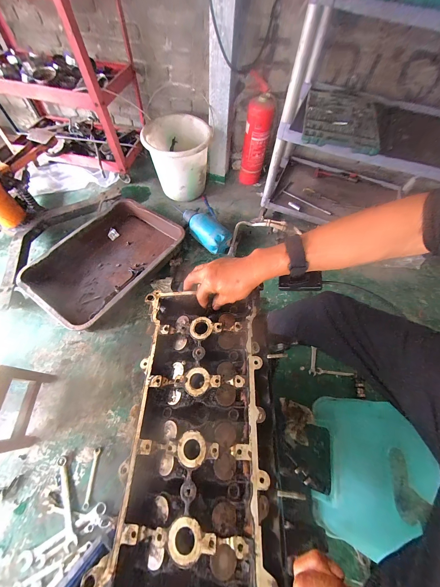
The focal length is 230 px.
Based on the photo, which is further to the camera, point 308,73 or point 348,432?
point 308,73

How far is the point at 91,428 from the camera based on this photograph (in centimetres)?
74.4

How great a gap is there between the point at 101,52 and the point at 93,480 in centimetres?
170.3

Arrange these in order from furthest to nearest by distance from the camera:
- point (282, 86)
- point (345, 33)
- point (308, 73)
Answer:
point (282, 86) → point (308, 73) → point (345, 33)

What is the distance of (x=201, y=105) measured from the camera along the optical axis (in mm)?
1158

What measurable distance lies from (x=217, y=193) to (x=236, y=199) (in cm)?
11.5

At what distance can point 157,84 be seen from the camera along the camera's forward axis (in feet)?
3.57

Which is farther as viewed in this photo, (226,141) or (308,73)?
(226,141)

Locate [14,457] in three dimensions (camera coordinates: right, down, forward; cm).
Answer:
(-64.0, 51.0, 70.1)

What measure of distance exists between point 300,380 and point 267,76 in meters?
1.38

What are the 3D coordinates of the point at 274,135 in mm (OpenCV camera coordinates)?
(280, -817, 1163)

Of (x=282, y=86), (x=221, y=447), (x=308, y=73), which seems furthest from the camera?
(x=282, y=86)

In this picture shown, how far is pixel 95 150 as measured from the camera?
3.905 feet

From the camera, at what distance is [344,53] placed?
0.93 meters

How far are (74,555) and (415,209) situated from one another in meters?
1.06

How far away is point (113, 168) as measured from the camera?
1.19 metres

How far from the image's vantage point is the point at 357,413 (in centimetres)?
60.7

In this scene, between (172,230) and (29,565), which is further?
(172,230)

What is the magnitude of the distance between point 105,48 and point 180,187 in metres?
0.66

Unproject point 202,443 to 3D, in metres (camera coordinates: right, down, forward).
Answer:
(-0.024, 0.205, 0.309)

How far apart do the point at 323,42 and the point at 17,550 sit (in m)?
1.85

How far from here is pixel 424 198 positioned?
26.1 centimetres

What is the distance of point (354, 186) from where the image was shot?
4.037 ft
